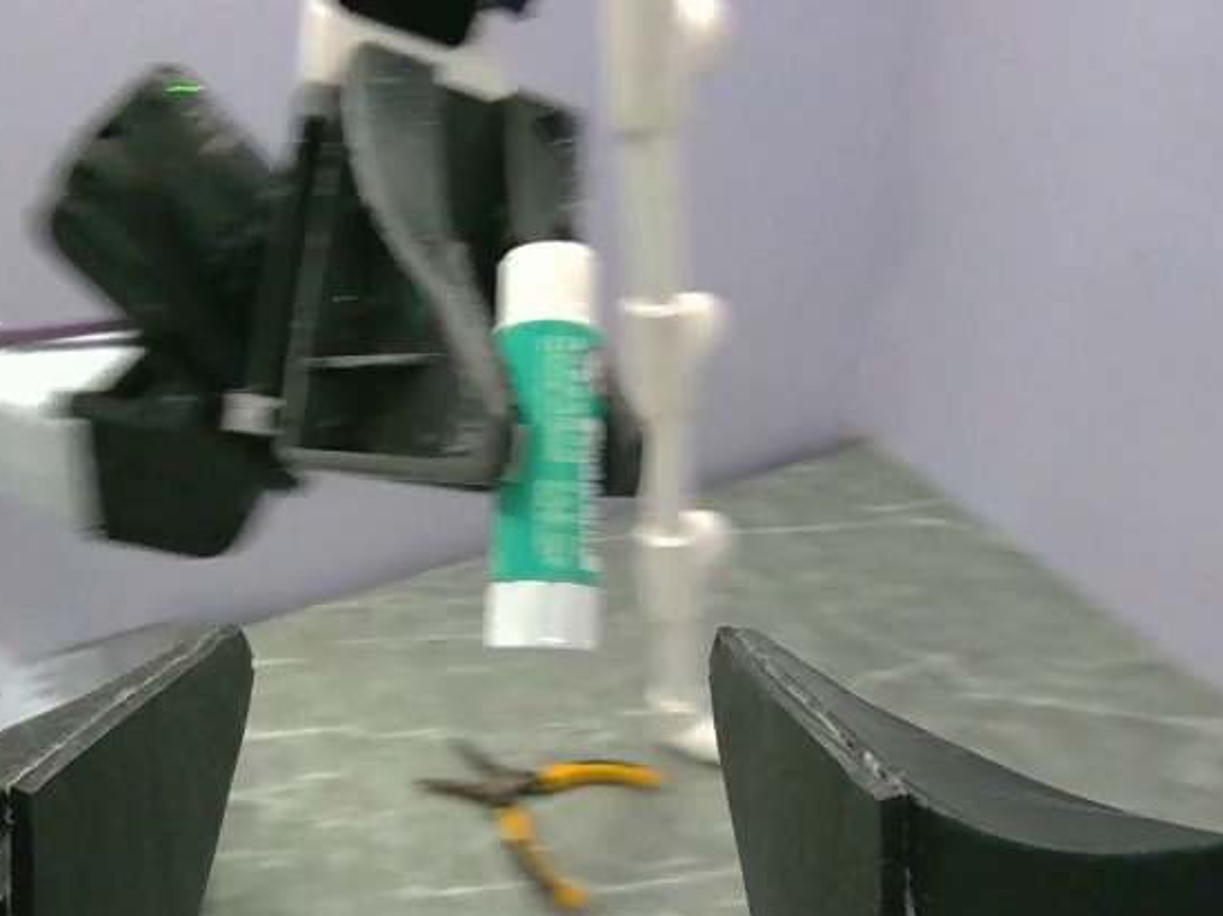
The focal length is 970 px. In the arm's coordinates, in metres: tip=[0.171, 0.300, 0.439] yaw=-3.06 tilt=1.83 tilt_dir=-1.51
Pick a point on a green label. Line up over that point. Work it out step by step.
Green label: at (543, 550)
Going straight down, the gripper lands: below the picture
Error right in the picture ≈ 0.010 m
Error up in the picture ≈ 0.023 m
Picture right, in the arm's axes = (cos(yaw), sin(yaw)) = (cos(-3.06), sin(-3.06)) = (-0.997, -0.082)
Picture up, in the arm's axes = (-sin(yaw), cos(yaw)) = (0.082, -0.997)
Move = error right · picture right + error up · picture up = 0.010 · (-0.997, -0.082) + 0.023 · (0.082, -0.997) = (-0.008, -0.024) m
New position = tip + move = (0.171, 0.300) + (-0.008, -0.024) = (0.163, 0.276) m
Distance to move = √((-0.008)² + (-0.024)²) = 0.025 m
Lined up before moving (within 0.02 m)? 0.025 ≥ 0.02, so no
